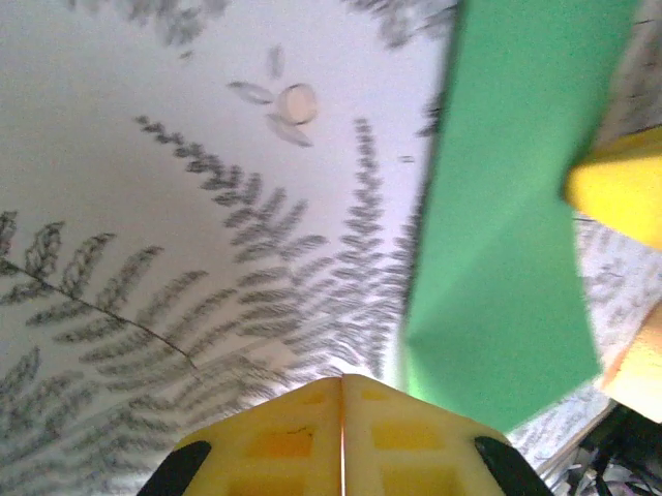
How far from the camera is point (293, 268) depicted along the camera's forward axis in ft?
0.292

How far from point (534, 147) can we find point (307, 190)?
0.087 metres

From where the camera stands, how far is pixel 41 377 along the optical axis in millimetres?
66

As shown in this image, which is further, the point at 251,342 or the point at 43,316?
the point at 251,342

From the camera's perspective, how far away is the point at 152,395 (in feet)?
0.259

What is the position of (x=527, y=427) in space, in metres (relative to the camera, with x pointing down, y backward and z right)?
(0.107, -0.238, 0.115)

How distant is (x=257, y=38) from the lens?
0.067 m

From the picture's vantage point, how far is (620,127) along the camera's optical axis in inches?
6.59

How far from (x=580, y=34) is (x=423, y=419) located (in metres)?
0.126

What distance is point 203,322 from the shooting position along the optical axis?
0.080 m

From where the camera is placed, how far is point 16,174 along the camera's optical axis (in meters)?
0.054

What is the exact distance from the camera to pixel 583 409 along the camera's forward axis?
1.030 feet

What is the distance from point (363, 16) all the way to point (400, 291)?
70 mm

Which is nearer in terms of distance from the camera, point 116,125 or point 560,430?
point 116,125

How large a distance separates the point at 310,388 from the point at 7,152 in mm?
65

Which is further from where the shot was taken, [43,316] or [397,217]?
[397,217]

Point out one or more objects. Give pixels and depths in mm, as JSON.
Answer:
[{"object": "table", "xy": [155, 155], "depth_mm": 64}]

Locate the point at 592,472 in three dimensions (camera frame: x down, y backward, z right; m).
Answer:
(0.206, -0.367, 0.237)
